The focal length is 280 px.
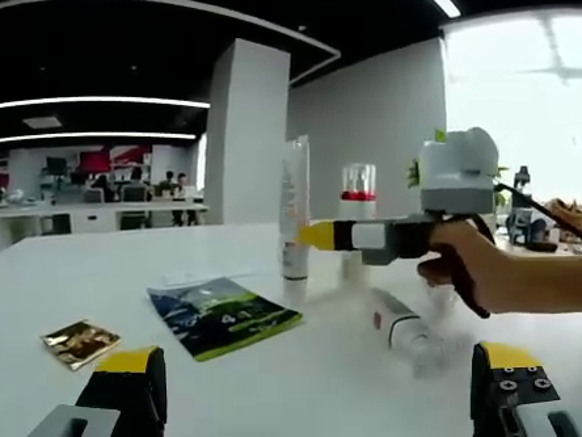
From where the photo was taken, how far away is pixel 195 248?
58.7 cm

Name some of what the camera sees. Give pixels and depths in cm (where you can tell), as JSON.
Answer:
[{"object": "small gold packet", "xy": [80, 343]}, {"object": "white worktop", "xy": [271, 416], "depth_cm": 13.5}, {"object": "tube", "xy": [295, 206]}, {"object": "green booklet", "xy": [223, 316], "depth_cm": 26.2}, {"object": "clear bottle", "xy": [404, 331]}]

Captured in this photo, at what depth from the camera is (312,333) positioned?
24.2 cm

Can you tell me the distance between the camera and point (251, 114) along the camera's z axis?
259.9 cm

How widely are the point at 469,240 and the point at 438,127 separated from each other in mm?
2355

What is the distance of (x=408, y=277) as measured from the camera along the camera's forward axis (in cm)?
41.3

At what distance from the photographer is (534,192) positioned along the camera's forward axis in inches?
58.93

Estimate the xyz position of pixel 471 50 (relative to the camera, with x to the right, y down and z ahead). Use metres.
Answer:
(1.591, -1.539, 1.774)

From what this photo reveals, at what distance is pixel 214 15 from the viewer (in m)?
2.205

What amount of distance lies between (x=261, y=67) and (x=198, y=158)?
239.9cm

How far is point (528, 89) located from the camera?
143.1cm

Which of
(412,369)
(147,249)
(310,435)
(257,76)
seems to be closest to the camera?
(310,435)

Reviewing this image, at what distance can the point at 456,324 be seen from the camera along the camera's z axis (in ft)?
0.782

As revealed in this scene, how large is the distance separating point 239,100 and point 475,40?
2357 mm

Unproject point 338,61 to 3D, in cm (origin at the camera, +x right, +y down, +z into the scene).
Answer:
(53.4, -186.1, 287.2)

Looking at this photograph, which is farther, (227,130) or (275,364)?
(227,130)

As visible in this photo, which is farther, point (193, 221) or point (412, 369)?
point (193, 221)

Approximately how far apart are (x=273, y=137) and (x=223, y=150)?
55.2 cm
